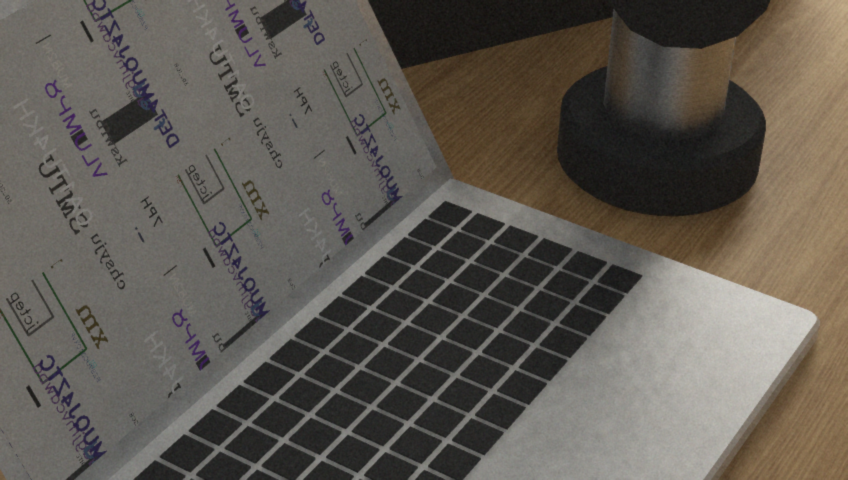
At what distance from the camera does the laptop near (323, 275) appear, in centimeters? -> 78.6
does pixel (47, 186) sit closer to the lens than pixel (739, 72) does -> Yes
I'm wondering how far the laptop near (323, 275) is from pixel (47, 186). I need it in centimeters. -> 15.6
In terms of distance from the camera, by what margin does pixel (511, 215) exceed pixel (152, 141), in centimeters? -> 11.6
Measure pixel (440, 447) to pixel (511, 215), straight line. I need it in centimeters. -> 17.4
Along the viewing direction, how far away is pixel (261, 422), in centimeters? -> 70.7
